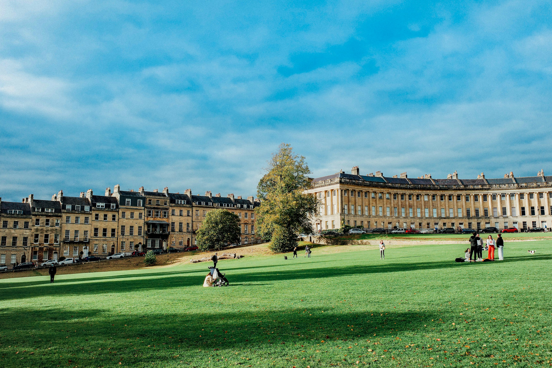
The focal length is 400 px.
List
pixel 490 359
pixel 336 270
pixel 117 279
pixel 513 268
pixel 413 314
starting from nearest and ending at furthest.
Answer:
pixel 490 359
pixel 413 314
pixel 513 268
pixel 336 270
pixel 117 279

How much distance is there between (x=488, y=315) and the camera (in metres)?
11.2

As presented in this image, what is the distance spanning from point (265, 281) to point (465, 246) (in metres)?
29.3

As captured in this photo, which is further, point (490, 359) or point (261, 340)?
point (261, 340)

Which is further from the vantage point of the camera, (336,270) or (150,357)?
(336,270)

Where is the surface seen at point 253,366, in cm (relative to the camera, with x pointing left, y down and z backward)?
(46, 381, -829)

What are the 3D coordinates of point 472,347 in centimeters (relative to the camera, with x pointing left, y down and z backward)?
(-442, 368, -885)

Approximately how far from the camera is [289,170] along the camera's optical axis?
208 ft

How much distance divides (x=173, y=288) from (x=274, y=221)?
122ft

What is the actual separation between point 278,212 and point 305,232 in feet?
38.7

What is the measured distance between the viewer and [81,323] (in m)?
12.9

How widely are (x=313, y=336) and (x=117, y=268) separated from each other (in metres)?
58.8

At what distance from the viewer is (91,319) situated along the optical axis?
530 inches

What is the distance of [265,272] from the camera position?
29046 millimetres

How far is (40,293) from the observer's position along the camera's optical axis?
2347cm

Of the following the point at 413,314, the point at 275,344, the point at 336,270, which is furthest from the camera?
the point at 336,270

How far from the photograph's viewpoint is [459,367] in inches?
308

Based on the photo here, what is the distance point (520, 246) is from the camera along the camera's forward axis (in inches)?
1539

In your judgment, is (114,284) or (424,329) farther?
(114,284)

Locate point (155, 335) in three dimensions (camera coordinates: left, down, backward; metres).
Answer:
(3.31, 4.15, -10.98)

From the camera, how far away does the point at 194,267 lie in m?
47.9

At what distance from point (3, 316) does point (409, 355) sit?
14.6 meters

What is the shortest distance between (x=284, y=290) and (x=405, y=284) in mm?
5448
